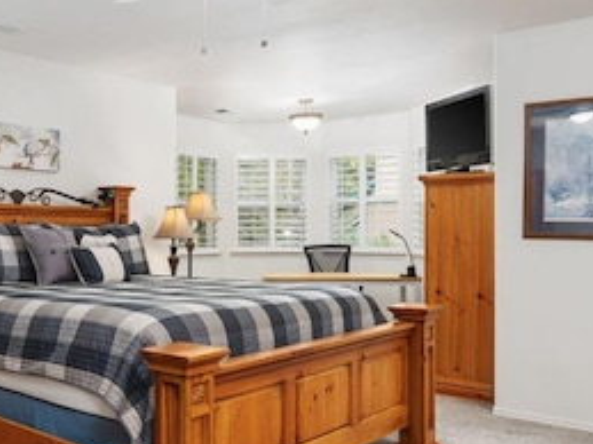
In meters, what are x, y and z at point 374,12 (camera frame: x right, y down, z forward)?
(0.42, -1.25, 4.36)

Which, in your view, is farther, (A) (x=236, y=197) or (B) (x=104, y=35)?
(A) (x=236, y=197)

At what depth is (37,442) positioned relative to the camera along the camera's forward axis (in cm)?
275

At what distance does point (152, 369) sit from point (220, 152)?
234 inches

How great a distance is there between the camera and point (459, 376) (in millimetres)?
5518

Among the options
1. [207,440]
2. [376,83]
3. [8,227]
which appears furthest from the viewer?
[376,83]

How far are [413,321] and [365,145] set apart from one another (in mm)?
4484

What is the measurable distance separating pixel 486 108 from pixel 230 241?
354cm

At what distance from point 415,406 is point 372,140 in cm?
466

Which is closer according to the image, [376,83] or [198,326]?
[198,326]

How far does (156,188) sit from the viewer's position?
6009 mm

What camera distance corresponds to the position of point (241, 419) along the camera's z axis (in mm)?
2694

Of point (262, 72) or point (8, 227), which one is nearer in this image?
point (8, 227)

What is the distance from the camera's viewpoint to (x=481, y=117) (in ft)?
18.1

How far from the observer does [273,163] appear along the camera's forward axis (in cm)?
843

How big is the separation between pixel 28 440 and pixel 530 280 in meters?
3.38

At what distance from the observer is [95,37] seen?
14.8 ft

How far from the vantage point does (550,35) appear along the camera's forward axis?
4839 millimetres

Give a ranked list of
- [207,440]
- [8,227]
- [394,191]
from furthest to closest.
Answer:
[394,191] → [8,227] → [207,440]

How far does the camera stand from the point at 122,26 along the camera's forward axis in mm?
4291

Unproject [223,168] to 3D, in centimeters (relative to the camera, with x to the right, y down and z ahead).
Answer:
(-89, -63, 815)

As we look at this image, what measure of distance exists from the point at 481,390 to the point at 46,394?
3.53m

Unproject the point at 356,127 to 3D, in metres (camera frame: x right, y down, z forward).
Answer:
(0.60, -1.08, 8.31)
